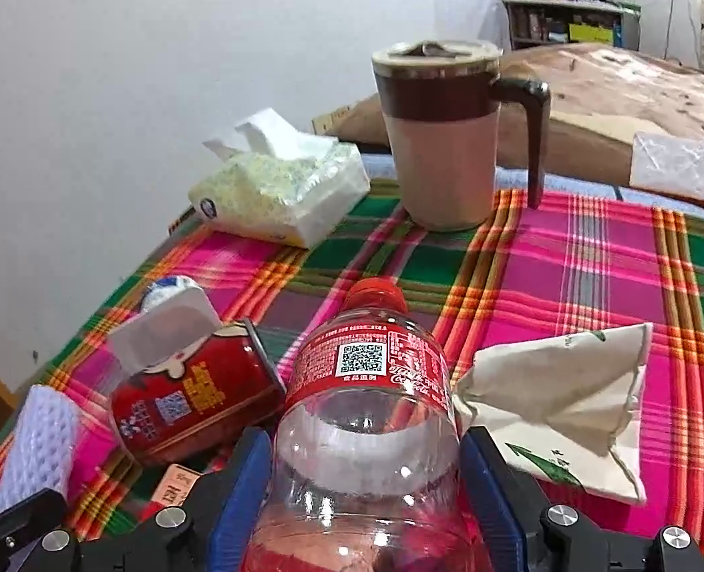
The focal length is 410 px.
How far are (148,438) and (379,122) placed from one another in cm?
61.3

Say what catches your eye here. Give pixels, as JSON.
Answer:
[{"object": "empty clear cola bottle", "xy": [364, 493]}]

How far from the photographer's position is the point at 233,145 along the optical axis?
34.3 centimetres

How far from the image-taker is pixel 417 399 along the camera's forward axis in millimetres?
110

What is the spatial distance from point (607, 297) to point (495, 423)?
13.4cm

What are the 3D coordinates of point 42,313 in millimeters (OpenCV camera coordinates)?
(-910, 49, 965)

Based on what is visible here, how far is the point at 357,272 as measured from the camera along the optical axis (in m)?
0.28

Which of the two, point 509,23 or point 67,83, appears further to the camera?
point 509,23

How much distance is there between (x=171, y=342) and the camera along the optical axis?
0.683ft

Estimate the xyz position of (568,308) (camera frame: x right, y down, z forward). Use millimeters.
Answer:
(127, 10, 219)

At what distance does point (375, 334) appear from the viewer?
0.13 metres

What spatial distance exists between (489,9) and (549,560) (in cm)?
239.6

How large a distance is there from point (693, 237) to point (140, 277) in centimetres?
47.2

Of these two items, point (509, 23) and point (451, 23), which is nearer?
point (451, 23)

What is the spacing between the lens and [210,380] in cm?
17.2

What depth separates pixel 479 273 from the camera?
257 mm

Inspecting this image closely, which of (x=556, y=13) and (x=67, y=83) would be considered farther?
(x=556, y=13)

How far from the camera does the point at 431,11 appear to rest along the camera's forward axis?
1.52 m
